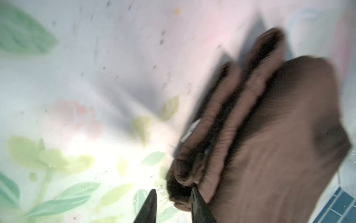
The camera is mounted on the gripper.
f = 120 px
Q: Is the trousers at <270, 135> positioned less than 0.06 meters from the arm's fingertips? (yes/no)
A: no
